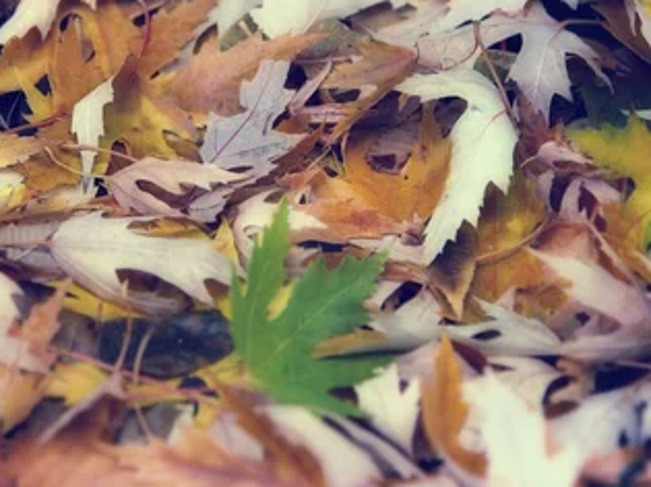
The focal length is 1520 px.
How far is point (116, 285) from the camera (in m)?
0.475
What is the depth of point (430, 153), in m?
0.522
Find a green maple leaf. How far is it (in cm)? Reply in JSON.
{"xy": [300, 322], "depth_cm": 44.1}
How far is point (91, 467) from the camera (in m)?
0.428
